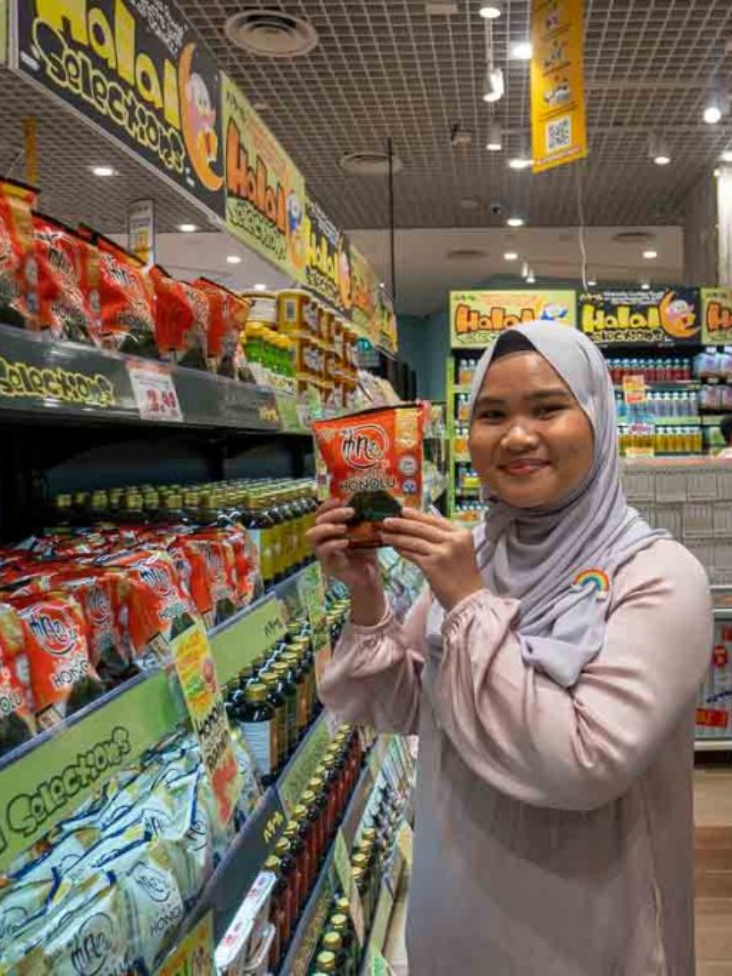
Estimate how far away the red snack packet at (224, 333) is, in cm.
197.9
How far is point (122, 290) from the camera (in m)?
1.514
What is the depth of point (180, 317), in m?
1.760
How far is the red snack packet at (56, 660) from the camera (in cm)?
113.0
